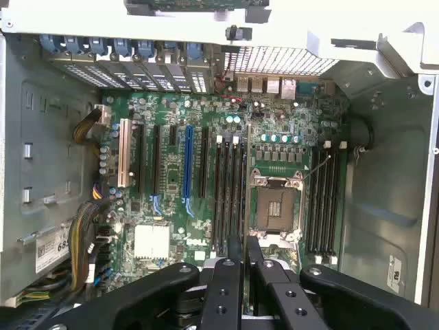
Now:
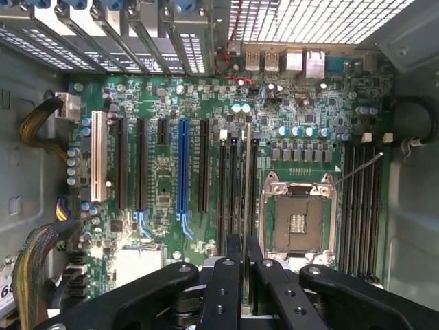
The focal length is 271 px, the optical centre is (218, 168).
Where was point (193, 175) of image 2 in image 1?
[195, 169]
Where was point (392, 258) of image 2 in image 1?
[346, 237]
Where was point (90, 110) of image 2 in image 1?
[119, 117]
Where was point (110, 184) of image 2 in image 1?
[132, 174]
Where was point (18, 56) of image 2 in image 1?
[74, 80]
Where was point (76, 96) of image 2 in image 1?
[108, 107]
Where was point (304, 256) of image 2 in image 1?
[278, 234]
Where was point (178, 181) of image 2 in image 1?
[184, 174]
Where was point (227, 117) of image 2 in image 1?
[222, 126]
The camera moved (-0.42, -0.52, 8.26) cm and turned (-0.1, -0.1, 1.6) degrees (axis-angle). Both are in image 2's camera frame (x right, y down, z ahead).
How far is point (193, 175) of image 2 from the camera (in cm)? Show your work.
In image 1: (195, 169)
Lens distortion: small
Without the rotation = (195, 169) rotated by (0.1, 0.1, -1.6) degrees = (196, 169)
Disparity in y = 169 - 175 = -6 px, too small to triangulate
Depth ~ 26.6 cm
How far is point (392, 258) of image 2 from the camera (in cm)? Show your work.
In image 1: (346, 237)
Lens distortion: small
Without the rotation = (346, 237) rotated by (0.1, 0.1, -1.6) degrees = (348, 233)
Disparity in x = 348 - 392 = -44 px
Pixels from centre = 348 - 218 = 130 px
Depth = (focal length * move right - pixels from centre * move ahead) / disparity = (271 * (-0.42) - 130 * 8.26) / (-44) = (-113.82 - 1073.8) / (-44) = -1187.62 / (-44) = 27.0 cm
